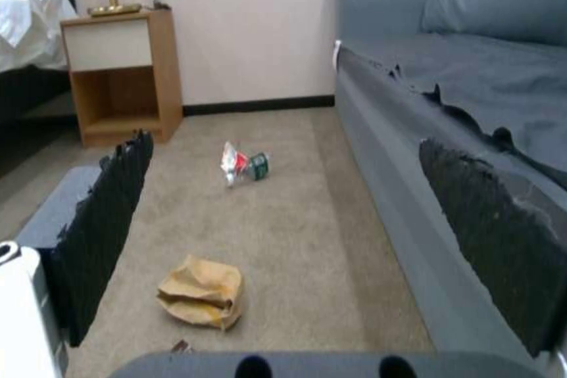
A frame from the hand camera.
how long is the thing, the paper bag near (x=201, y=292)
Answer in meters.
0.172m
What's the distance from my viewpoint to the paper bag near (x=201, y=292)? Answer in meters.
0.659m
